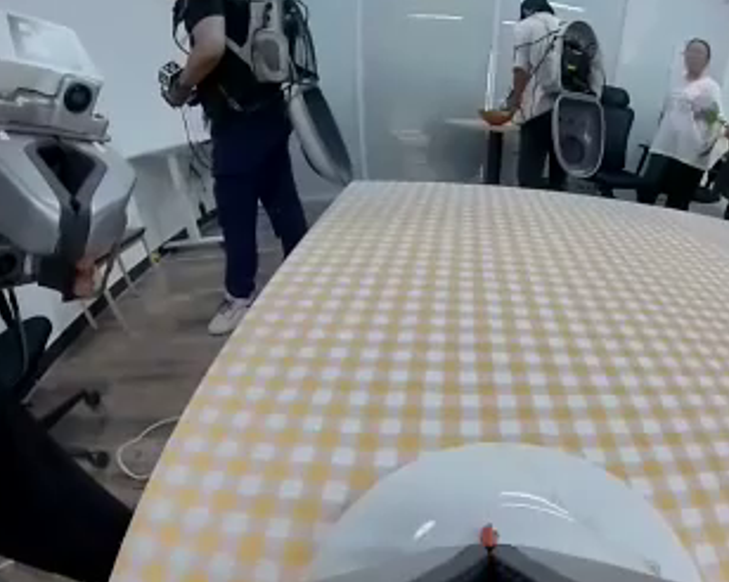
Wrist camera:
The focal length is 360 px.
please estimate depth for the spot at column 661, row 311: 23.8 cm.
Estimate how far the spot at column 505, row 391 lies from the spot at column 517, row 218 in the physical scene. 32.4 cm.
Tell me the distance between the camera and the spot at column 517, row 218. 44.4 cm.
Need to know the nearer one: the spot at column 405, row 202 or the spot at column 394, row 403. The spot at column 394, row 403.
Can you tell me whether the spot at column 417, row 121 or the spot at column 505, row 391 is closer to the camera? The spot at column 505, row 391.
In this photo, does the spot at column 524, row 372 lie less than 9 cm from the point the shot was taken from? Nope.
